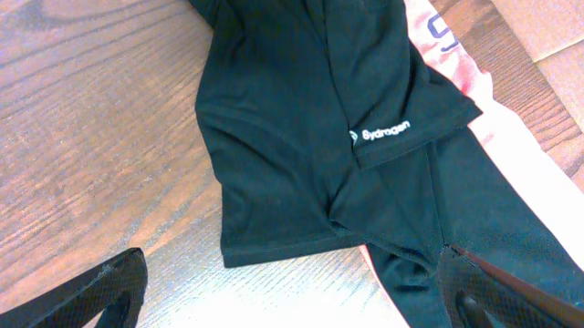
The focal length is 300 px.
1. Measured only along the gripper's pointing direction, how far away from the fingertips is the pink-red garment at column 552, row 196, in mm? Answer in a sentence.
The fingertips would come level with the pink-red garment at column 552, row 196 after a forward move of 218 millimeters.
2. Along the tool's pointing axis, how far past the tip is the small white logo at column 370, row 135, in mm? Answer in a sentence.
The forward distance from the fingertips along the gripper's axis to the small white logo at column 370, row 135 is 215 millimeters.
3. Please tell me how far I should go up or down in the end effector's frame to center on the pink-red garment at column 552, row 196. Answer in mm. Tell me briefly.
You'd move 102 millimeters down.
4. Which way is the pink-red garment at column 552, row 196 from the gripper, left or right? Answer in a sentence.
Horizontally, the pink-red garment at column 552, row 196 is offset from the gripper to the right.
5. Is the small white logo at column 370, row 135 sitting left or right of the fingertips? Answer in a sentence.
In this image, the small white logo at column 370, row 135 sits on the gripper's right.
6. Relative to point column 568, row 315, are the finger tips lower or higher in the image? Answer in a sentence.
In the image, the finger tips appear higher than point column 568, row 315.
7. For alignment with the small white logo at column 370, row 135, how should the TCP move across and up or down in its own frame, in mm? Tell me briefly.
Move 81 millimeters right and 29 millimeters down.
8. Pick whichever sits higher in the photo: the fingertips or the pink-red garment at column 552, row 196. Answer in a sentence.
The pink-red garment at column 552, row 196 is higher in the photo.
